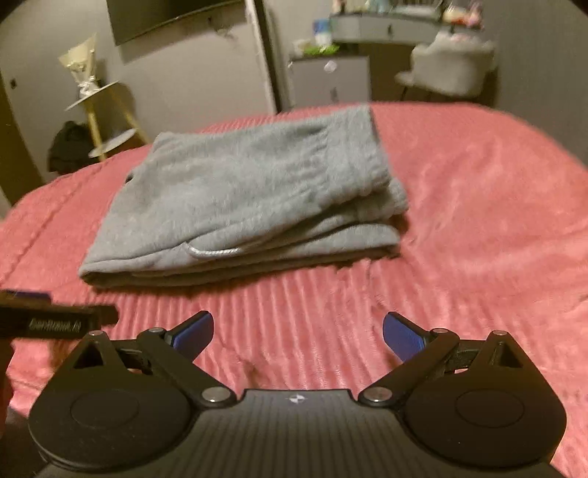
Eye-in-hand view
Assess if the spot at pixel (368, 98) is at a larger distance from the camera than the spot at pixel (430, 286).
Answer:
yep
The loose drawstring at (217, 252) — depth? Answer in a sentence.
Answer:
In this image, the depth of the loose drawstring at (217, 252) is roughly 22.3 centimeters.
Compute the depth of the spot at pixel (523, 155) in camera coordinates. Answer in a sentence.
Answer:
From the viewpoint of this photo, the spot at pixel (523, 155) is 33.9 centimeters away.
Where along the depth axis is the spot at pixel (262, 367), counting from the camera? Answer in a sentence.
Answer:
Along the camera's viewing axis, the spot at pixel (262, 367) is 19.6 centimeters out.
